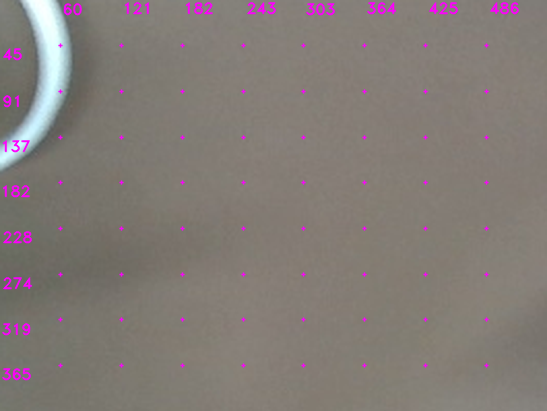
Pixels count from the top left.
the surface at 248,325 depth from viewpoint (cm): 59.5
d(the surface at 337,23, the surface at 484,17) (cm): 9.5
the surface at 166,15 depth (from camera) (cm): 50.5
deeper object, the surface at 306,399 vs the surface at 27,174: surface at 306,399
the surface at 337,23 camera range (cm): 51.0
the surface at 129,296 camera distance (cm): 57.9
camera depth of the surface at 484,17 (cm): 51.2
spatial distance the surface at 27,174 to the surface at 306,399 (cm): 26.0
